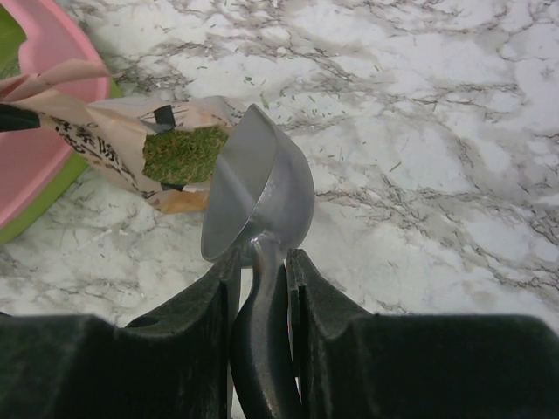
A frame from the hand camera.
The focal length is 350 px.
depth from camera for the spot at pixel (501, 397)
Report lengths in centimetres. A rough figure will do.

Depth: 3 cm.

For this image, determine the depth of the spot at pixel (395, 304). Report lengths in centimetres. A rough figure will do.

It's 42 cm away.

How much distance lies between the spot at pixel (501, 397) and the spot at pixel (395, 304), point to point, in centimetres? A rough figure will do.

They're about 43 cm apart.

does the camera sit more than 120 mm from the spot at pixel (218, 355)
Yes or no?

no

